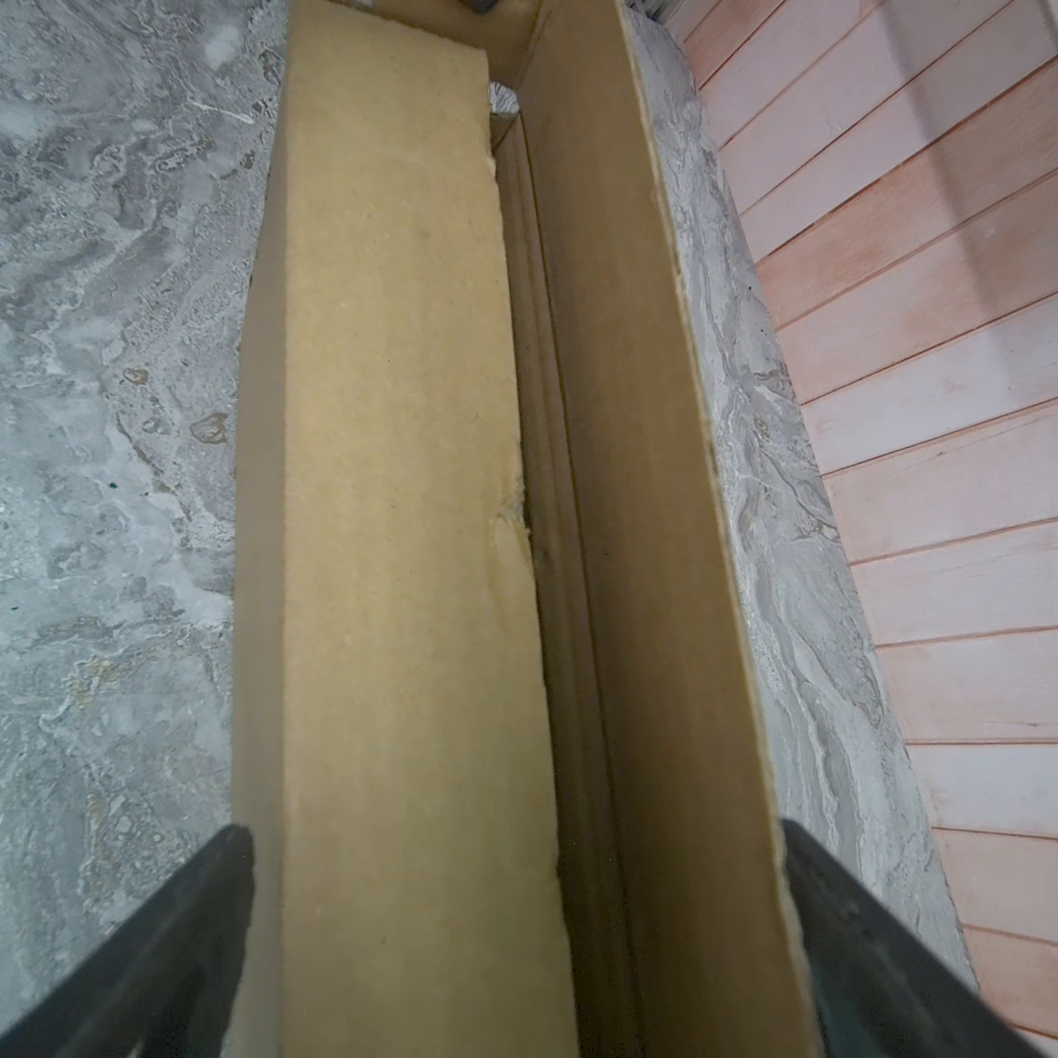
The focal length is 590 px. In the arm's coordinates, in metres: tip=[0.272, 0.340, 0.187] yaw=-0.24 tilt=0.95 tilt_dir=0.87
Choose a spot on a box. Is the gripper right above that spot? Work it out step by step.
Box: pixel (502, 769)
Where the gripper would land: (470, 848)
Offset right in the image ~ 0.006 m
Offset up in the image ~ 0.012 m
Image right, in the arm's axes = (cos(yaw), sin(yaw)) = (cos(-0.24), sin(-0.24)) = (0.971, -0.238)
Image up, in the arm's axes = (-sin(yaw), cos(yaw)) = (0.238, 0.971)
Move = offset right * image right + offset up * image up = 0.006 * (0.971, -0.238) + 0.012 * (0.238, 0.971) = (0.009, 0.010) m
New position = tip + move = (0.272, 0.340) + (0.009, 0.010) = (0.281, 0.350) m
Length of the move = sqrt(0.009**2 + 0.010**2) = 0.013 m
Lined up (within 0.02 m)? 0.013 < 0.02, so yes
